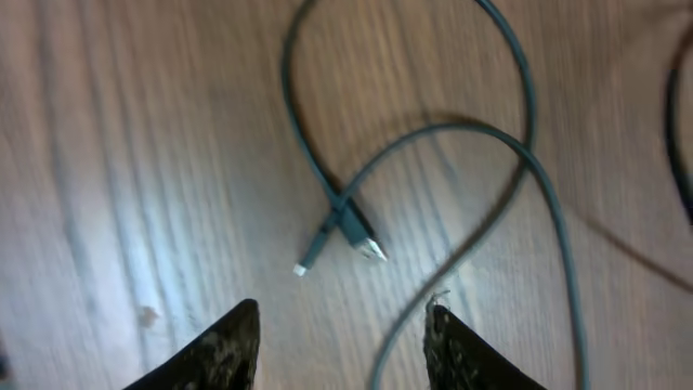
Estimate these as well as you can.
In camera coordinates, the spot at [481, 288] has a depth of 200 mm.
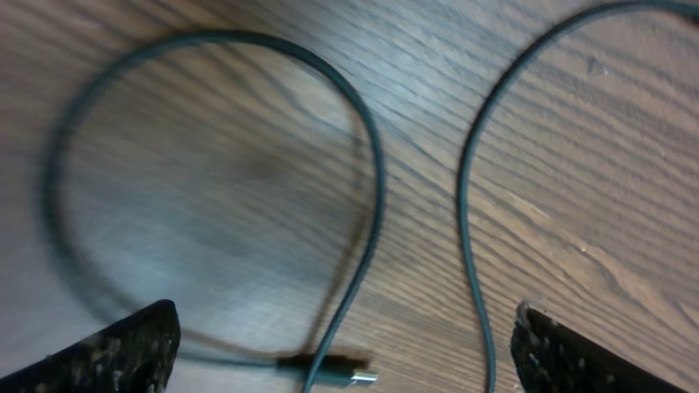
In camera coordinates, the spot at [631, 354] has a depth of 222 mm.
